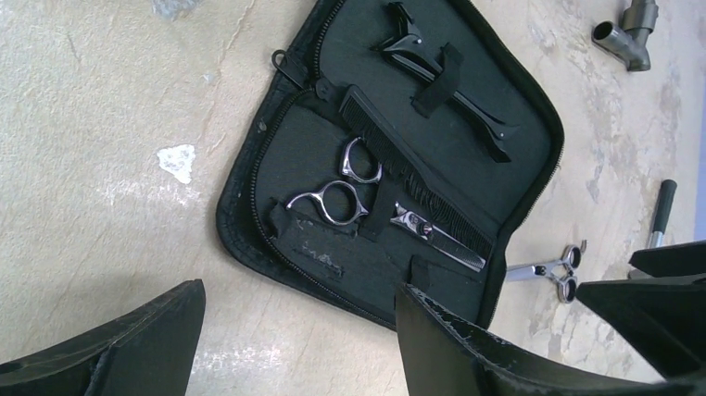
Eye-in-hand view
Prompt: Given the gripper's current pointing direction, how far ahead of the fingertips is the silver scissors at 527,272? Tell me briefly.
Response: Looks like 114 millimeters.

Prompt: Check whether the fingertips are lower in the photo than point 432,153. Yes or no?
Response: Yes.

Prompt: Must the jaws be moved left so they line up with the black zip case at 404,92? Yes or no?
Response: no

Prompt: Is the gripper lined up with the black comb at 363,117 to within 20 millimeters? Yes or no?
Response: no

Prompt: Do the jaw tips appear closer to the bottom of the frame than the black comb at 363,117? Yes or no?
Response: Yes.

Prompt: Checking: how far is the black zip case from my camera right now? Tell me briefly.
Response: Depth: 232 millimeters.

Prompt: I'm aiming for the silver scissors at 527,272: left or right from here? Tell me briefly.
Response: My answer: right.

